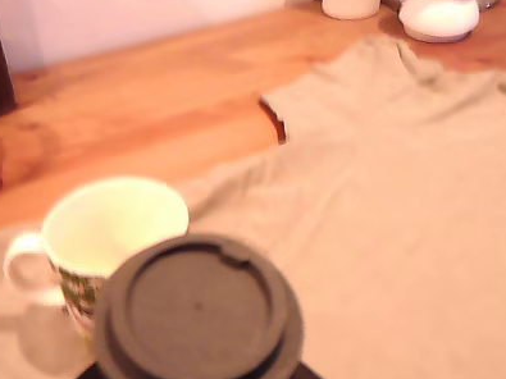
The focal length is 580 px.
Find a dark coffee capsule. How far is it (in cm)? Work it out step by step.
Pixel: (199, 327)
Edge pixels: (95, 328), (304, 328)
Span in the image = 304 - 95 = 209 px
Physical span ~ 3.5 cm
Depth = focal length * physical span / span in the image = 580 * 3.5 / 209 = 9.7 cm
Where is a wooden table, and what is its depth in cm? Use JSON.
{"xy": [141, 103], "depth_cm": 59.3}
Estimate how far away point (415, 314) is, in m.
0.351
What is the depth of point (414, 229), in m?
0.407
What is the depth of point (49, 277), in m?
0.357
